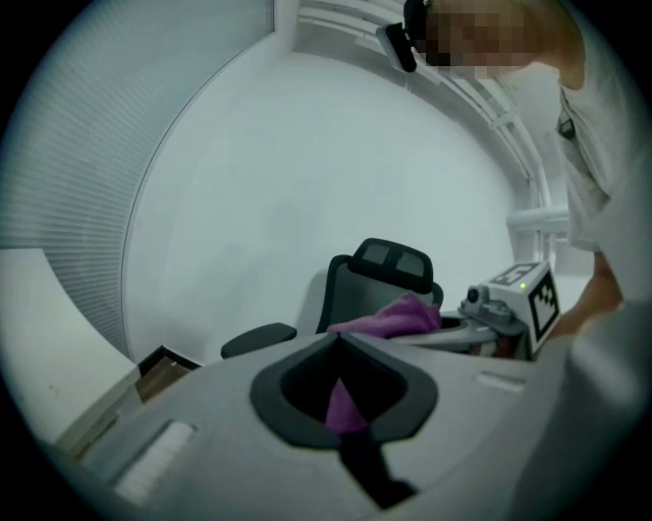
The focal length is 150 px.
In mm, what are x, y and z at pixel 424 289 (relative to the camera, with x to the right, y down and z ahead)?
(412, 142, 637)

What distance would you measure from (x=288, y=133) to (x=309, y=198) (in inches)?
19.05

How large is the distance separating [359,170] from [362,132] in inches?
13.05

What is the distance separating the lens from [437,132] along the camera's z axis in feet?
3.54

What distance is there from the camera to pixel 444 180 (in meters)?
1.08

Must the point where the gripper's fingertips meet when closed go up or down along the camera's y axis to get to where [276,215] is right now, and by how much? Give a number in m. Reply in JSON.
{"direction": "up", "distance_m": 0.296}

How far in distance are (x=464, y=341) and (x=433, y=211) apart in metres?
1.23

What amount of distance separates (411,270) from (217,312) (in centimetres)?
107.6

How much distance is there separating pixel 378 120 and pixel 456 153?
94.0 cm

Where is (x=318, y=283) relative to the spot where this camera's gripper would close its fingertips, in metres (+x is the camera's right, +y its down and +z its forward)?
(-0.095, 0.089, 0.755)

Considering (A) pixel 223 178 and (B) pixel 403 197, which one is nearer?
(A) pixel 223 178

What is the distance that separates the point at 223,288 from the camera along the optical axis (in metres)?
0.76

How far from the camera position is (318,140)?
2.789 ft

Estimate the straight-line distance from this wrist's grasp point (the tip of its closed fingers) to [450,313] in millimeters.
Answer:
146

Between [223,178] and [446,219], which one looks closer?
[223,178]

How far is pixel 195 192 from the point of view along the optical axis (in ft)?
2.33

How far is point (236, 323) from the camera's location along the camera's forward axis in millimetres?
776

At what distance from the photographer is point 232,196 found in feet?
2.50

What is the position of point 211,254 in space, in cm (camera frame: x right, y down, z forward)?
(-70.1, -2.0, 74.9)

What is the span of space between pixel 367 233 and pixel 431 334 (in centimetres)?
83.7

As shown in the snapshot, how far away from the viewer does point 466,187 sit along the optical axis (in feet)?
3.78

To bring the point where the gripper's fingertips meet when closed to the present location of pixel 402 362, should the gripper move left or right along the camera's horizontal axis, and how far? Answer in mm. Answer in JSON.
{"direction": "right", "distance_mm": 23}

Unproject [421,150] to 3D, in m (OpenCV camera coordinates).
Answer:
(0.724, -0.900, 1.020)

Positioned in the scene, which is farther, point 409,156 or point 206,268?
point 409,156

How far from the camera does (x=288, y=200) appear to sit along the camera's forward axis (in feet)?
2.71
